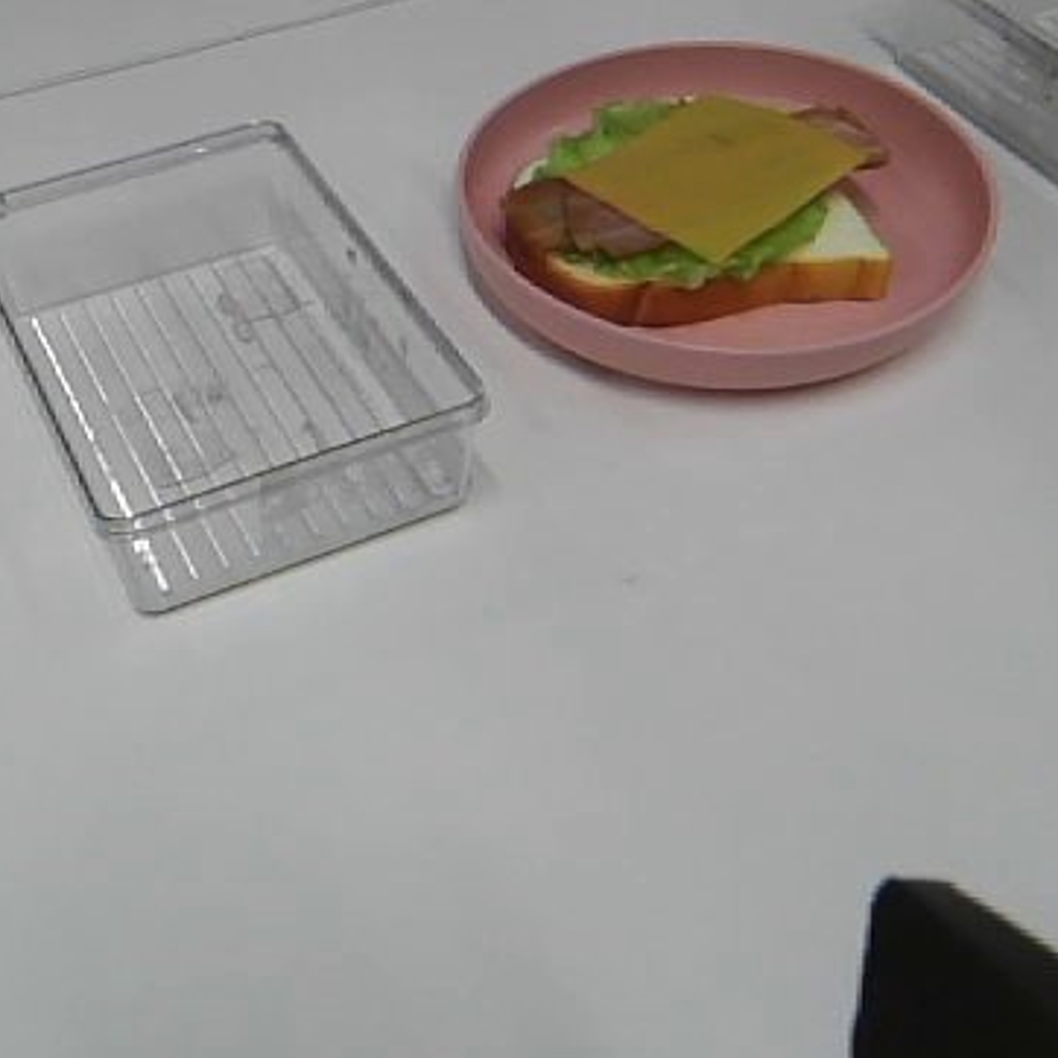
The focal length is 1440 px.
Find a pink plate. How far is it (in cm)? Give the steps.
Location: (930, 203)
Edges: (460, 216), (995, 216)
Size in the image = 995 - 460 = 535 px
Actual size ≈ 20.3 cm
Depth = focal length × actual size / size in the image = 1440 × 20.3 / 535 = 54.6 cm
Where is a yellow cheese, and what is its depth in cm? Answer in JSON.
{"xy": [723, 168], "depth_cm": 56.6}
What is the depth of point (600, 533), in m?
0.492
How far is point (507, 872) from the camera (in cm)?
40.7
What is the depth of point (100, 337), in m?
0.568
